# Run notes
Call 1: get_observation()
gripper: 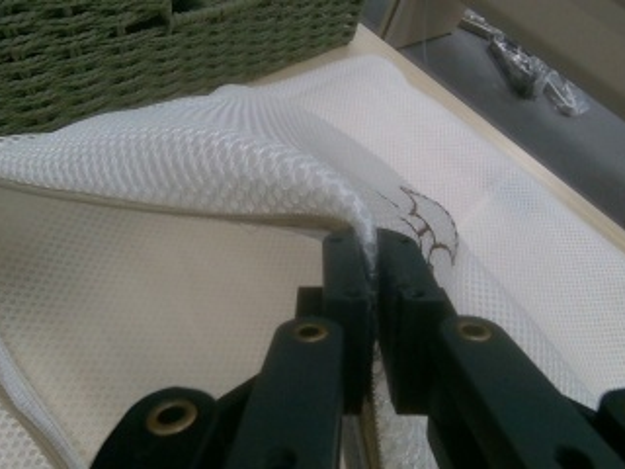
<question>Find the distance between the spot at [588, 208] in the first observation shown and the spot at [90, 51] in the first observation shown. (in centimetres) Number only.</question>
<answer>43</answer>
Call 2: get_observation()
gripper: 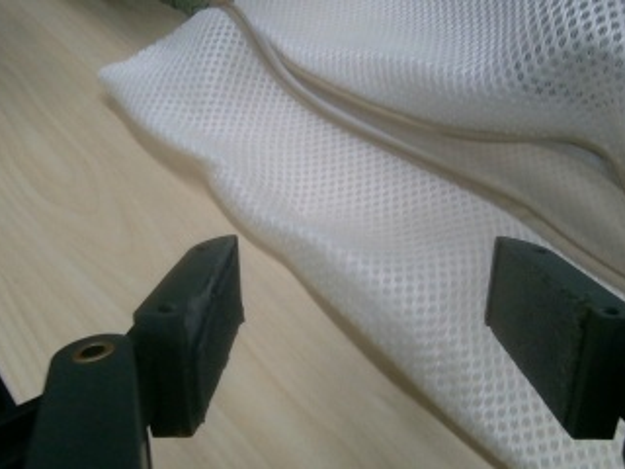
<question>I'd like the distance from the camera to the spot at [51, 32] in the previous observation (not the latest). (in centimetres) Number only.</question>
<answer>24</answer>
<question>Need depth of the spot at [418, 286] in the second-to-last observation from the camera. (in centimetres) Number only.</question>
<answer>8</answer>
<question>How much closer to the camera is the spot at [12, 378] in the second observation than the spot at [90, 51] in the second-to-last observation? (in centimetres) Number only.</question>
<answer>10</answer>
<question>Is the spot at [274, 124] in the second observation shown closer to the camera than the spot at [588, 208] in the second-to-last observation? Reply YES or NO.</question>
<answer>YES</answer>
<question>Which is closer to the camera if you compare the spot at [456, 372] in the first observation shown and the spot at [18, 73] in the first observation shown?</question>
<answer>spot at [456, 372] in the first observation shown</answer>
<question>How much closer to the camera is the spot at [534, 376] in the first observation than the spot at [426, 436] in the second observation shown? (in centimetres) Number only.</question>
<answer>8</answer>
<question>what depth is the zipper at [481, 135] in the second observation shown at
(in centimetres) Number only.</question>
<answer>18</answer>
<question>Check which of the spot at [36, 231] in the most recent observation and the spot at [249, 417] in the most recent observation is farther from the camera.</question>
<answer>spot at [36, 231] in the most recent observation</answer>
